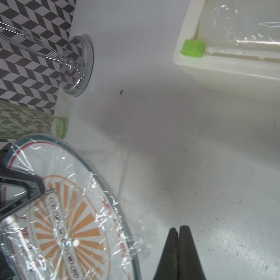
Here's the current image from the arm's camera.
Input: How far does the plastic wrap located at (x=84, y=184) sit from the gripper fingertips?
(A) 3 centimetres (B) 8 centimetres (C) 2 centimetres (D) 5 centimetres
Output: (B) 8 centimetres
